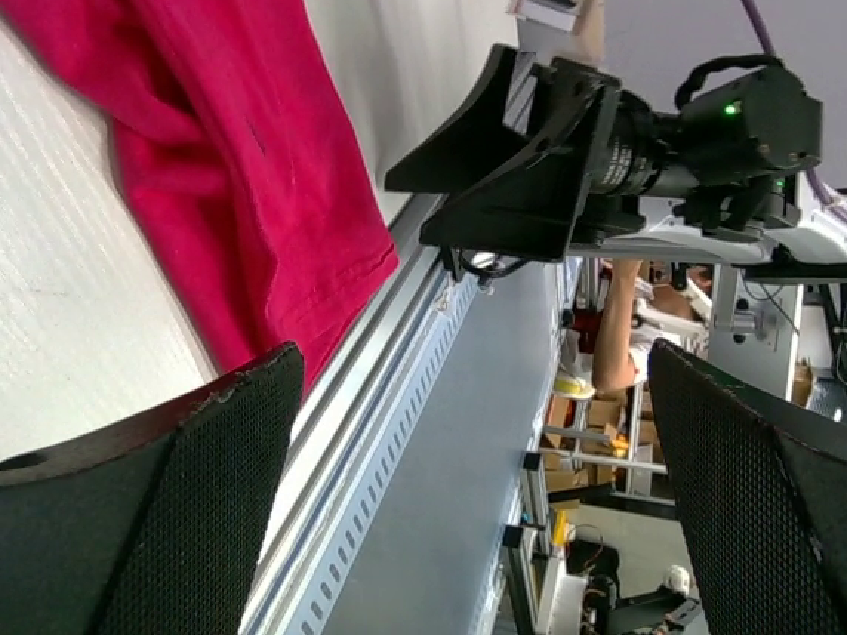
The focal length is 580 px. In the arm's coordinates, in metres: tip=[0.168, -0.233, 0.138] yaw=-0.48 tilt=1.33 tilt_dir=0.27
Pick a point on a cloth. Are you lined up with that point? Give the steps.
Cloth: pixel (175, 24)
Going straight down, the gripper lands at: (90, 313)
Error right in the image ≈ 0.022 m
Error up in the image ≈ 0.095 m
Image right, in the arm's axes = (cos(yaw), sin(yaw)) = (cos(-0.48), sin(-0.48)) = (0.887, -0.462)
Image up, in the arm's axes = (-sin(yaw), cos(yaw)) = (0.462, 0.887)
Move = error right × image right + error up × image up = 0.022 × (0.887, -0.462) + 0.095 × (0.462, 0.887) = (0.063, 0.074) m
New position = tip + move = (0.168, -0.233) + (0.063, 0.074) = (0.231, -0.159) m
Length of the move = √(0.063² + 0.074²) = 0.097 m
Lined up (within 0.02 m)? 0.097 ≥ 0.02, so no
